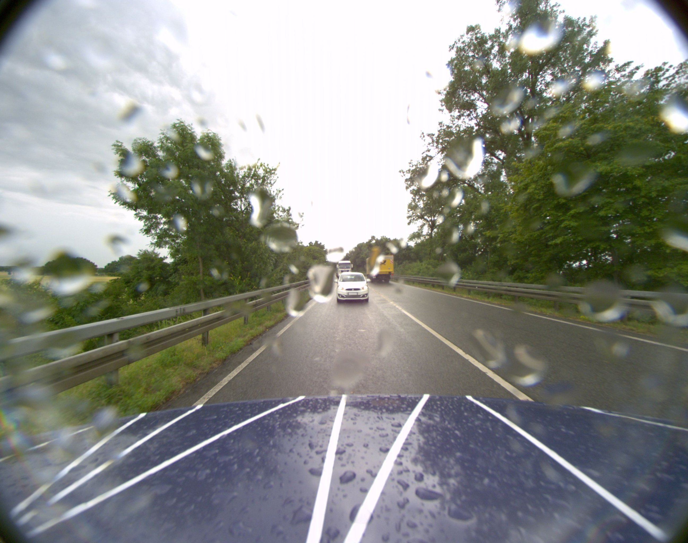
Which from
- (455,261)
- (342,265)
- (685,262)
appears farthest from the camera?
(342,265)

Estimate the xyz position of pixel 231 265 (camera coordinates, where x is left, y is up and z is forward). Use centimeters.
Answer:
(681, 53, 1445)

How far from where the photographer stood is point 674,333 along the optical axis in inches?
299

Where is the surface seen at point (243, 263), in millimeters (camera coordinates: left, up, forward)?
(5655, 595, 13334)

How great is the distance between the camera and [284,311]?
9.69m

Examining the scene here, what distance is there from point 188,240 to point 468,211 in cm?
2194

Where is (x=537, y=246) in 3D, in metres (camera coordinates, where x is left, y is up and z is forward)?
(-9.38, 1.33, 11.79)

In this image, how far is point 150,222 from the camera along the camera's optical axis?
9708mm

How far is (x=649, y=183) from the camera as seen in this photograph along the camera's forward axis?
8094 millimetres

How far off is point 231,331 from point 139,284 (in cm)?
1679

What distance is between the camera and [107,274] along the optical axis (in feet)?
59.2

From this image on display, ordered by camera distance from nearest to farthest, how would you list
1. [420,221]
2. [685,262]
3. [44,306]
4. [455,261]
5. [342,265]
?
1. [685,262]
2. [44,306]
3. [455,261]
4. [342,265]
5. [420,221]

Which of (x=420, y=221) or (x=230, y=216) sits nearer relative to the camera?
(x=230, y=216)

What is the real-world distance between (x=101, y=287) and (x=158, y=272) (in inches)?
137

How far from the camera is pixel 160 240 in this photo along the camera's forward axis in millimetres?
10958

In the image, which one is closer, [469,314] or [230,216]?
[469,314]

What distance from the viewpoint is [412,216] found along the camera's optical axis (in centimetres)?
4891

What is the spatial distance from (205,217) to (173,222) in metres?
1.40

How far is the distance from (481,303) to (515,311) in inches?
99.1

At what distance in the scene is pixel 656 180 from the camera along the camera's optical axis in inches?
319

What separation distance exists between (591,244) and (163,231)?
1808 centimetres

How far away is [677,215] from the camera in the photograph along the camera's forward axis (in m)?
8.27

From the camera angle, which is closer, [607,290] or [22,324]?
[607,290]
